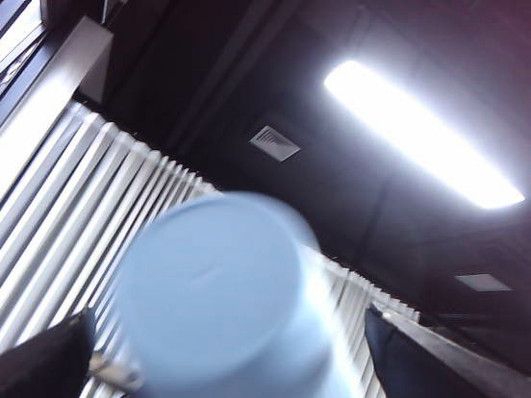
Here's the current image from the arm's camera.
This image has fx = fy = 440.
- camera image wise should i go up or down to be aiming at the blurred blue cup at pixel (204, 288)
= up
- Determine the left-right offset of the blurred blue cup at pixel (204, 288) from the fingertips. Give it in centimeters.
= left 0.7
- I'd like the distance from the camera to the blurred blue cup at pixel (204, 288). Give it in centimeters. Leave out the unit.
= 12.0
